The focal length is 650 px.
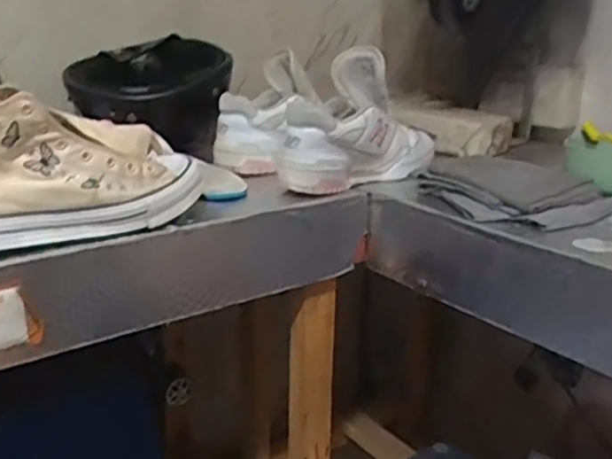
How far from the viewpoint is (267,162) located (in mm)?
906

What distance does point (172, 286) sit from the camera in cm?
115.7

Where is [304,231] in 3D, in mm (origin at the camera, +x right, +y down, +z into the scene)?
(-2, 3, 773)

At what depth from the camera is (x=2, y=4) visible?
0.983 meters

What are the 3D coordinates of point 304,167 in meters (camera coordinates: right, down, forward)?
(-0.002, -0.074, 0.778)

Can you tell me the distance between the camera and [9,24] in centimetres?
98.9

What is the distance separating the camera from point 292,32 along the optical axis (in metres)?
1.379

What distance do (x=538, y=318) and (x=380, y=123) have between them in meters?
0.320

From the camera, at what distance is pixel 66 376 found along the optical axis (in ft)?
3.480

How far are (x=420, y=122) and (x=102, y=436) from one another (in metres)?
0.741

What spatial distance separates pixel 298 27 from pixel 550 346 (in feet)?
3.106

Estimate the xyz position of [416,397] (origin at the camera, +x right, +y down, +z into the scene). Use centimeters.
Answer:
(22.8, 34.7, 136.2)

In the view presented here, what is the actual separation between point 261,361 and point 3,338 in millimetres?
668

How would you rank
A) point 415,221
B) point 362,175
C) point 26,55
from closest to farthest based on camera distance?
1. point 415,221
2. point 362,175
3. point 26,55

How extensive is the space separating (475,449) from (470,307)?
0.763m

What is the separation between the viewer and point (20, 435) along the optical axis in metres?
1.017

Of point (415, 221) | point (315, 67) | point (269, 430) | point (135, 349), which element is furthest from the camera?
point (315, 67)

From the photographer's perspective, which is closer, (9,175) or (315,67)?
(9,175)

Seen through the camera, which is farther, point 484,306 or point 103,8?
point 103,8

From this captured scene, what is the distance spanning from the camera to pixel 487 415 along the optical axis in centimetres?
129.6

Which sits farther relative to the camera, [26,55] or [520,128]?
[520,128]

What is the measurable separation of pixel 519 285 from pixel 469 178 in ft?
0.501

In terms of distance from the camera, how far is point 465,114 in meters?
1.005
